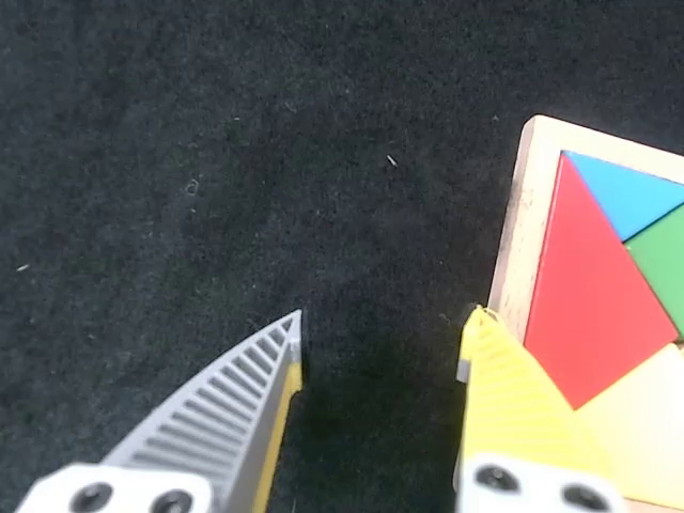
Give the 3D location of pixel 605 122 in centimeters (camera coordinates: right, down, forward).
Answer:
(9.5, -4.4, 16.9)

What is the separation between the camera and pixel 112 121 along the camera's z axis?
153 mm

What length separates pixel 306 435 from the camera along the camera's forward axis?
5.73 inches

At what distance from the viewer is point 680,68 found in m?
0.175

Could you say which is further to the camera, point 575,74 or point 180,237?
point 575,74

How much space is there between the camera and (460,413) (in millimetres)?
151

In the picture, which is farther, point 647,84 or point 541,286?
point 647,84

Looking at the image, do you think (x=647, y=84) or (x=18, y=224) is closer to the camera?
(x=18, y=224)

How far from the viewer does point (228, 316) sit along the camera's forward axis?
14.8 centimetres

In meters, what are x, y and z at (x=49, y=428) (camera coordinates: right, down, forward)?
(-0.080, 0.051, 0.139)

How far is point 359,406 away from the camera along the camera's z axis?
14.8 centimetres

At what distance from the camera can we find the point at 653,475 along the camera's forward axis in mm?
147

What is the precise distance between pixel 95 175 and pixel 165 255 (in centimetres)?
3.3

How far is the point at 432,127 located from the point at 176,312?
0.101 m

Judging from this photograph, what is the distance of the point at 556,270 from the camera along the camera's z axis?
0.152 metres

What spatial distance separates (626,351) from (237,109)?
5.66 inches

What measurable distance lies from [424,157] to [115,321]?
109 millimetres

